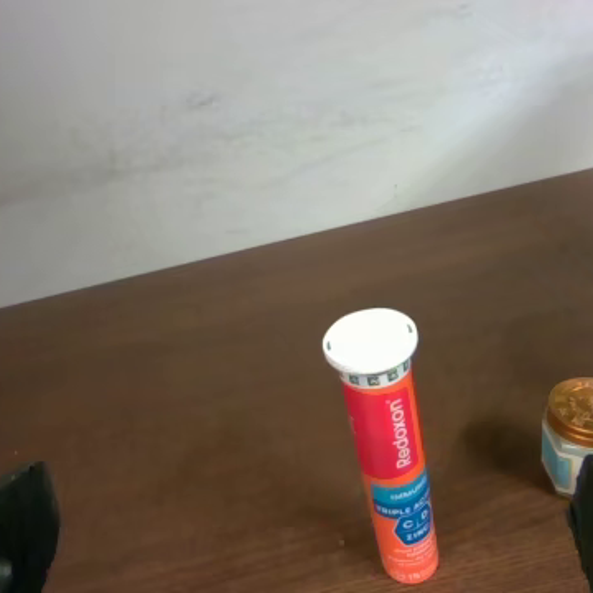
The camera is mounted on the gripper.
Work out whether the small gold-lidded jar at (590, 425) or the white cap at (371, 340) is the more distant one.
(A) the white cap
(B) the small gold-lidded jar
B
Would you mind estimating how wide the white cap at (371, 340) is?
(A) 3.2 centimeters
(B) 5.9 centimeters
A
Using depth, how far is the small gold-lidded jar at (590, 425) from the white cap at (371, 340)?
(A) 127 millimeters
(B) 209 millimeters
A
